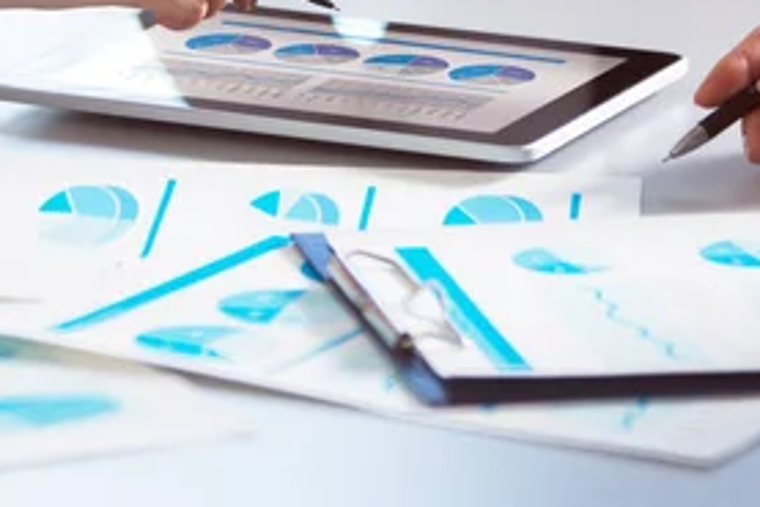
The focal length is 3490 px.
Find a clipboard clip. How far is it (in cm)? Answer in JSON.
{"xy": [407, 311], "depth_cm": 116.7}
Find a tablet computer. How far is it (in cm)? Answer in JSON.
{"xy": [349, 80], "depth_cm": 139.0}
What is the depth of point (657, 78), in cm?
140.2
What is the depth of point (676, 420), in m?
1.114
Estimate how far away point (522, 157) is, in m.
1.314
